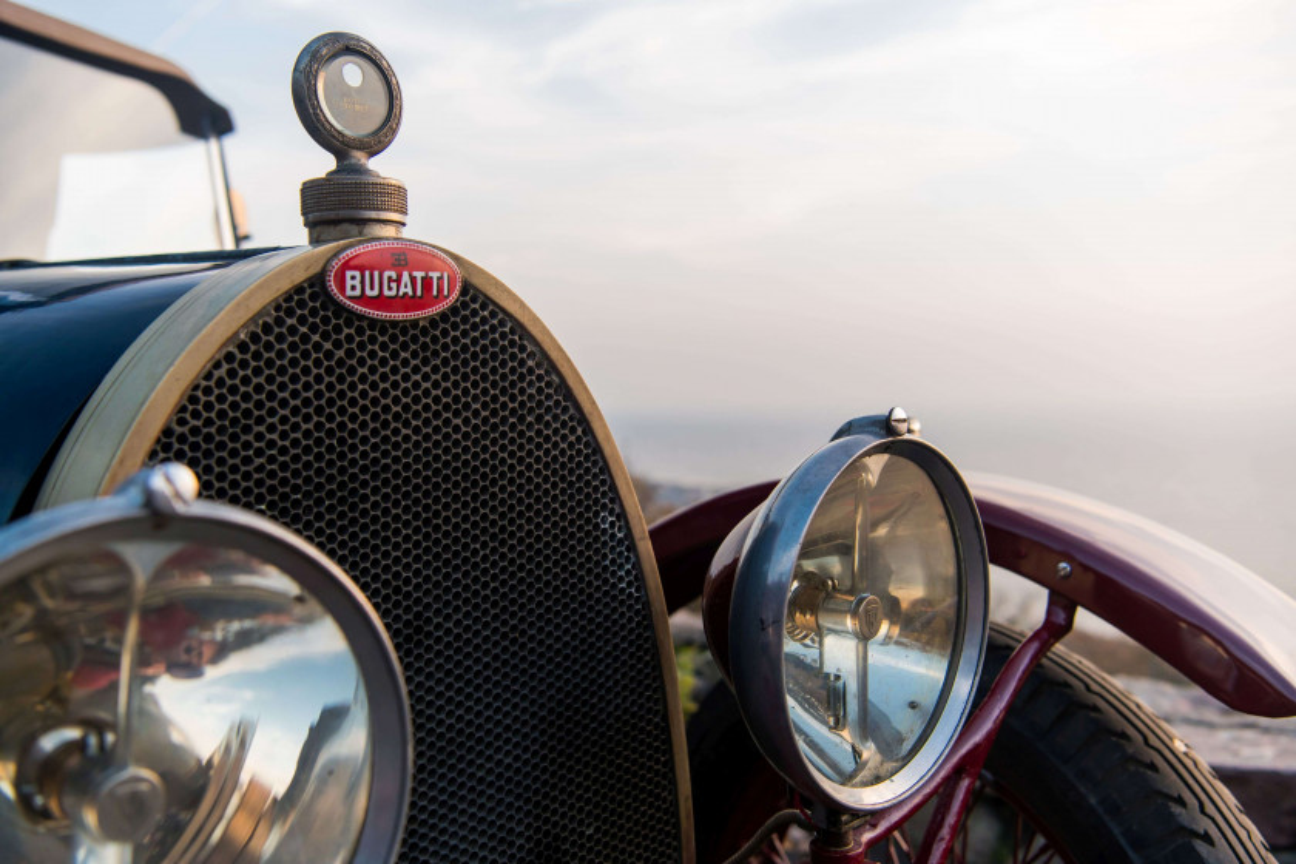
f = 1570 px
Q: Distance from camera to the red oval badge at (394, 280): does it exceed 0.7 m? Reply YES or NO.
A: YES.
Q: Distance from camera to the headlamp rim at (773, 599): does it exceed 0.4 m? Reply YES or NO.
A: YES.
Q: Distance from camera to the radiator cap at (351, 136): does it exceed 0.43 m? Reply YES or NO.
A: YES.
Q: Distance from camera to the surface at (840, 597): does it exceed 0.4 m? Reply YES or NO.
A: YES.
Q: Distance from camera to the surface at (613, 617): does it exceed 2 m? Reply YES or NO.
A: NO.
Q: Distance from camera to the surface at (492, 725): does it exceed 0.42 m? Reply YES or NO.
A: YES.
